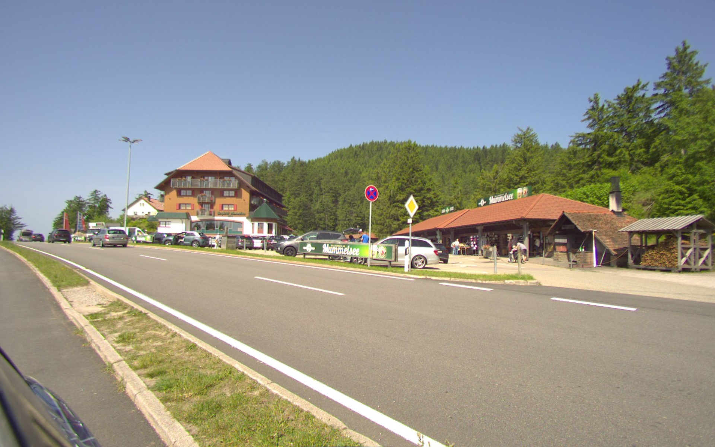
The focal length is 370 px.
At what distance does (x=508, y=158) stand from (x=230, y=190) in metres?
55.8

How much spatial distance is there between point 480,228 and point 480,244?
4.83 ft

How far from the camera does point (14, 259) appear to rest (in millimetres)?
17138

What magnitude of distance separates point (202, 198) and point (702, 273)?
78.2 meters

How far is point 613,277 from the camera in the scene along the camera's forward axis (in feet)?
56.0

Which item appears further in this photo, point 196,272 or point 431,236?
point 431,236

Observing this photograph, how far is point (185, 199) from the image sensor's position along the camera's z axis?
7904cm

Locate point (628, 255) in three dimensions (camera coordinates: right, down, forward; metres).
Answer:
(16.99, 2.00, 22.80)

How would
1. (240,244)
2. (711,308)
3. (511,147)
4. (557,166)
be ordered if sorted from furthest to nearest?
(557,166) > (511,147) > (240,244) > (711,308)

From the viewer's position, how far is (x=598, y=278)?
16650 mm

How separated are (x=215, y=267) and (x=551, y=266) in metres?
20.9

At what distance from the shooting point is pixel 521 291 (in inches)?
359

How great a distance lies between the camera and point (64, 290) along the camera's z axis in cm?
906

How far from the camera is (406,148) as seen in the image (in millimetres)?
71811

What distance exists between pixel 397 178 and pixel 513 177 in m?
20.5

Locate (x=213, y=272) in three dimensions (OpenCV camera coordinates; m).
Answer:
(-4.72, 1.66, 12.69)

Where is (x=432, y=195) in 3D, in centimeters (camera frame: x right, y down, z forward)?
(1586, -512, 7267)

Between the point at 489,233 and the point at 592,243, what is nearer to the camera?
the point at 592,243

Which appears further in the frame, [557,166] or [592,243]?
[557,166]

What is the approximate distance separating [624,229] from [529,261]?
7.36 meters

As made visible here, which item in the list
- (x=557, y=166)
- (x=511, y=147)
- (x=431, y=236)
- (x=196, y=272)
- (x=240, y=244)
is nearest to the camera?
(x=196, y=272)

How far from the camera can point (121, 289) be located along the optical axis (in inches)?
351

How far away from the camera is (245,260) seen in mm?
18530
